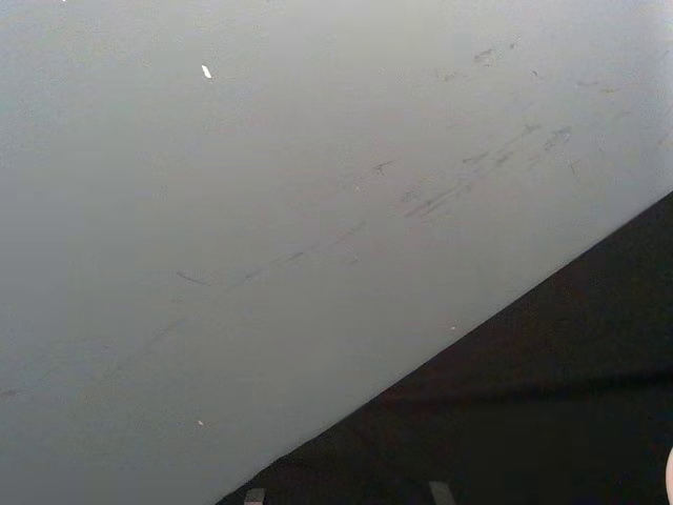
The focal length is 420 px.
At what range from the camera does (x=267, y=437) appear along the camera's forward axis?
409 mm

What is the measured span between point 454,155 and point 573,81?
17.3cm

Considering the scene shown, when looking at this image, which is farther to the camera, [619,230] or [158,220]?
[619,230]

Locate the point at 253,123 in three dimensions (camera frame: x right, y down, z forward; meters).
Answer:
(-0.072, -0.105, 0.354)

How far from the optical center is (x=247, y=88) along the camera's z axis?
0.35 meters

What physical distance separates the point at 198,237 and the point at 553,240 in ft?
1.33

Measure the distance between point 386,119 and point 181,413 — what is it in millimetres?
338

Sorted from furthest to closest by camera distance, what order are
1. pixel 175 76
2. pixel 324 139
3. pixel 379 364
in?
pixel 379 364
pixel 324 139
pixel 175 76

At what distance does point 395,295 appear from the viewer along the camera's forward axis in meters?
0.44

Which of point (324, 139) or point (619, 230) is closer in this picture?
point (324, 139)

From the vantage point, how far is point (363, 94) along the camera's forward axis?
15.02 inches

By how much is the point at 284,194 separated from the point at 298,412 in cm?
21.7

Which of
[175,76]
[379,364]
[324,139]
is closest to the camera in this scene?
[175,76]

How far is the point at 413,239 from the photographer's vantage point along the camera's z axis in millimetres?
431

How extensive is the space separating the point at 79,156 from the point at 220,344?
7.72 inches

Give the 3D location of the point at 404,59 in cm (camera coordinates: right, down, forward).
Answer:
(6.2, -17.6, 38.8)

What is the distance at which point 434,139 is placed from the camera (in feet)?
1.37

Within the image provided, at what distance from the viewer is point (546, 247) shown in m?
0.49

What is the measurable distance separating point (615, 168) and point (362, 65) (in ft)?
1.16

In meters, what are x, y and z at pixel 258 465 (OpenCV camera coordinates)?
(-0.079, 0.216, 0.406)

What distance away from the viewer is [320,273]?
0.40m

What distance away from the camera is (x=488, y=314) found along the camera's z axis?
0.47 metres

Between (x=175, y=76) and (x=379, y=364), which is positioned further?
(x=379, y=364)
